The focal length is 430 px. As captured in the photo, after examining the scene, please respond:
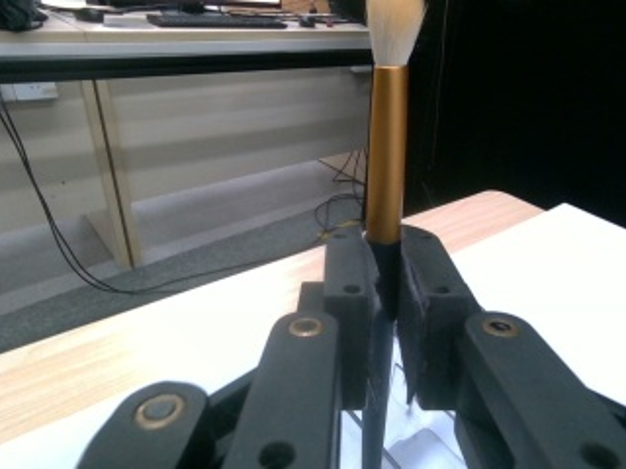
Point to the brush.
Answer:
(388,147)

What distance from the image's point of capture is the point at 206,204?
1808 mm

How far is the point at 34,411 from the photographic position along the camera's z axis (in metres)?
0.28

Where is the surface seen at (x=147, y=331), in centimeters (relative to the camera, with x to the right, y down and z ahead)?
(-12.9, 7.6, 34.2)

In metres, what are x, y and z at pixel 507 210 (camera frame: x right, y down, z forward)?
(0.263, -0.033, 0.555)

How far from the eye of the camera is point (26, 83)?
75.9 centimetres

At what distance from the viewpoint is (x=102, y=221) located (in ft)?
4.83

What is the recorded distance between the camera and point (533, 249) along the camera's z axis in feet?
1.43

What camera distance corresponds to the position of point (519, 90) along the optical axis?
3.728 feet

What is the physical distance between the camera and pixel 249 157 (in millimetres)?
1580

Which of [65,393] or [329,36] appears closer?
[65,393]

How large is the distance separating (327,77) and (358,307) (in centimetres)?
165.9

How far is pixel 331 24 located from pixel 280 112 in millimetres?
440

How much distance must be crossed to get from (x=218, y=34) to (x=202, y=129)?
0.30m

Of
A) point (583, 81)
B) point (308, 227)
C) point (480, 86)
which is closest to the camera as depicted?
point (583, 81)

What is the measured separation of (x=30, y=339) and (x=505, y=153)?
4.815 feet

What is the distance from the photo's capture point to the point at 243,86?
4.695 ft

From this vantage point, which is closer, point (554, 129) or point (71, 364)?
point (71, 364)
